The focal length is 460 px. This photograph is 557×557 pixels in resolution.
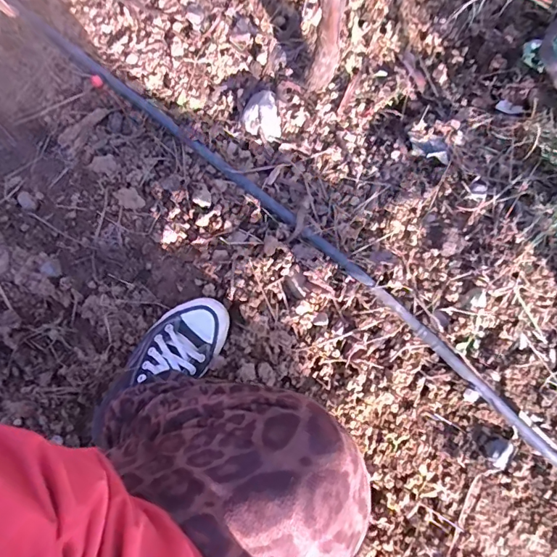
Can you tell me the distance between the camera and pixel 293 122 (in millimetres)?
693

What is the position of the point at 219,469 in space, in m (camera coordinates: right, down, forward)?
(-0.035, 0.112, 0.267)

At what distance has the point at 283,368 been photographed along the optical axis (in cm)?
60.4

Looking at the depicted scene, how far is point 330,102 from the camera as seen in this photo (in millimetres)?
697

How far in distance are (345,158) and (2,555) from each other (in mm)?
610

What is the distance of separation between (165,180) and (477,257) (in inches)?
18.09

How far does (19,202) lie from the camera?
647 mm

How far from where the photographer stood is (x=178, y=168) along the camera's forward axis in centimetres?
67.2

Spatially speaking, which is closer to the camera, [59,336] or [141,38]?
[59,336]

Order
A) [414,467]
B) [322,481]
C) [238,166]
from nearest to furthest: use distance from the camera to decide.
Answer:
[322,481] → [414,467] → [238,166]

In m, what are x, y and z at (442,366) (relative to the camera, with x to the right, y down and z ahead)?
(0.221, 0.119, 0.616)

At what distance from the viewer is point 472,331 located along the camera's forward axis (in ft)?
2.058

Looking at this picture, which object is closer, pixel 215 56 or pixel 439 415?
pixel 439 415

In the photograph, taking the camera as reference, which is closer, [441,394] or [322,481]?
[322,481]

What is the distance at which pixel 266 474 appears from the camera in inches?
10.21

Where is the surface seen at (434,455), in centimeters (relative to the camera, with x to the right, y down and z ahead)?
(20.4, 23.2, 59.7)

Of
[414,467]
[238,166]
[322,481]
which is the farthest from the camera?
[238,166]

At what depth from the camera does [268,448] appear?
0.886 feet

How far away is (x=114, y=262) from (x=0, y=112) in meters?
0.282

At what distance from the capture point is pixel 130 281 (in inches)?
25.20

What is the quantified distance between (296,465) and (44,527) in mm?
130

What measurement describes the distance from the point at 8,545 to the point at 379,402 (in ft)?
1.635

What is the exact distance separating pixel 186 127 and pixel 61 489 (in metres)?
0.572
